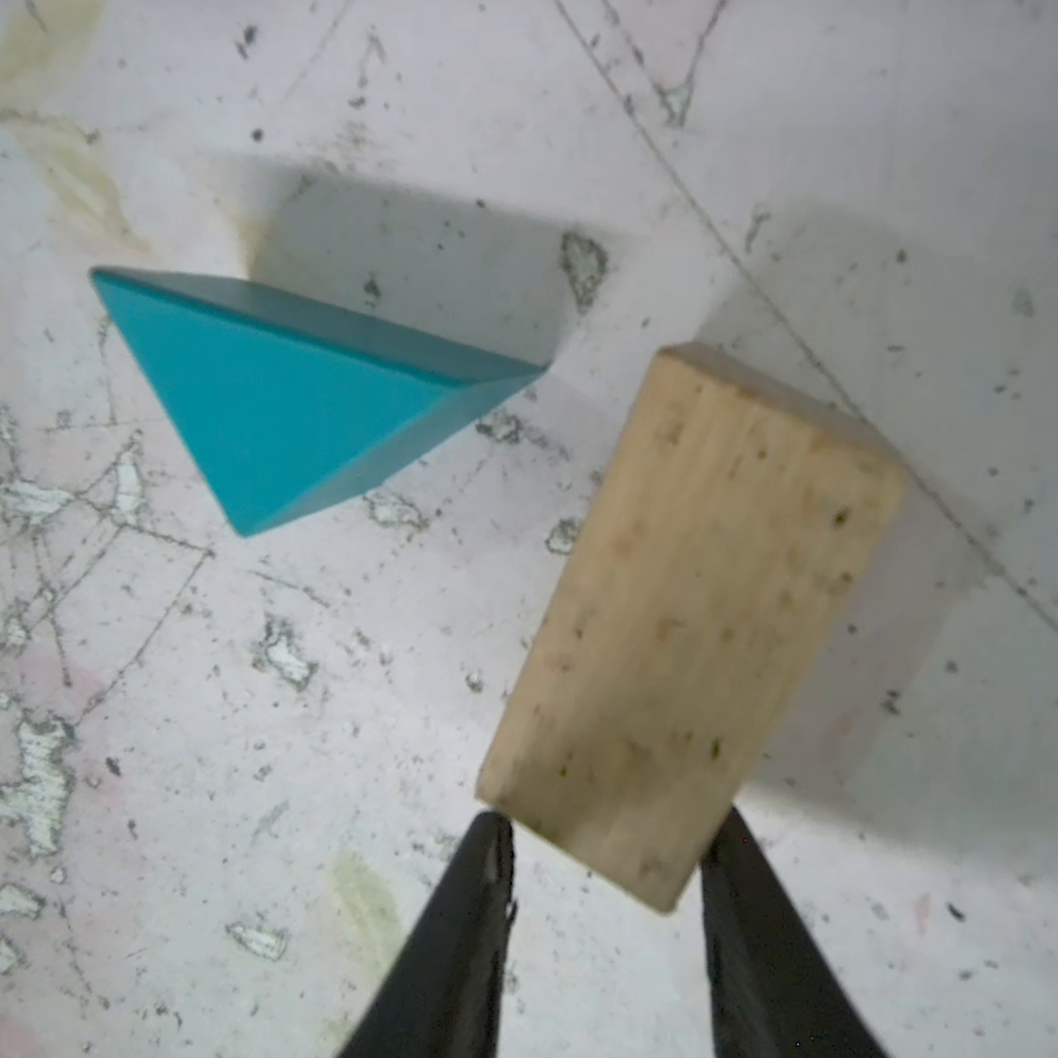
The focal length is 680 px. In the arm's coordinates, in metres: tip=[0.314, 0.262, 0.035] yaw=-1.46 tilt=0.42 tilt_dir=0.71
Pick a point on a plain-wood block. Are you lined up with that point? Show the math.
Plain-wood block: at (752, 492)
Going straight down, the gripper lands at: (602, 852)
Error right in the picture ~ 0.019 m
Error up in the picture ~ 0.050 m
Picture right, in the arm's axes = (cos(yaw), sin(yaw)) = (cos(-1.46), sin(-1.46)) = (0.111, -0.994)
Picture up, in the arm's axes = (-sin(yaw), cos(yaw)) = (0.994, 0.111)
Move = error right * picture right + error up * picture up = 0.019 * (0.111, -0.994) + 0.050 * (0.994, 0.111) = (0.052, -0.013) m
Target = tip + move = (0.314, 0.262) + (0.052, -0.013) = (0.366, 0.249) m
Distance to move = sqrt(0.052**2 + (-0.013)**2) = 0.054 m
Lined up (within 0.02 m)? 0.054 >= 0.02, so no
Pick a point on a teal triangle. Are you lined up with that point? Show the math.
Teal triangle: at (306, 394)
Going straight down, the gripper lands at: (602, 852)
Error right in the picture ~ -0.036 m
Error up in the picture ~ 0.059 m
Picture right, in the arm's axes = (cos(yaw), sin(yaw)) = (cos(-1.46), sin(-1.46)) = (0.111, -0.994)
Picture up, in the arm's axes = (-sin(yaw), cos(yaw)) = (0.994, 0.111)
Move = error right * picture right + error up * picture up = -0.036 * (0.111, -0.994) + 0.059 * (0.994, 0.111) = (0.055, 0.042) m
Target = tip + move = (0.314, 0.262) + (0.055, 0.042) = (0.369, 0.304) m
Distance to move = sqrt(0.055**2 + 0.042**2) = 0.069 m
Lined up (within 0.02 m)? 0.069 >= 0.02, so no
